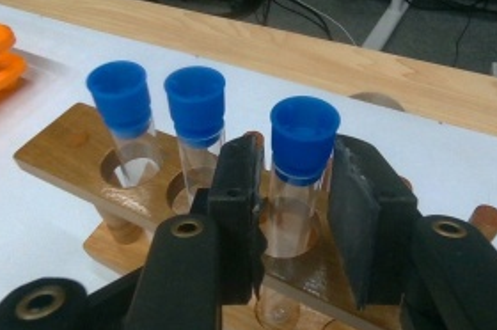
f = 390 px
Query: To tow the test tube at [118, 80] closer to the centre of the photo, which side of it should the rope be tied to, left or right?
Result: right
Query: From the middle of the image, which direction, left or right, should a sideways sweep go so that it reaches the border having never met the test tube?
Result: right
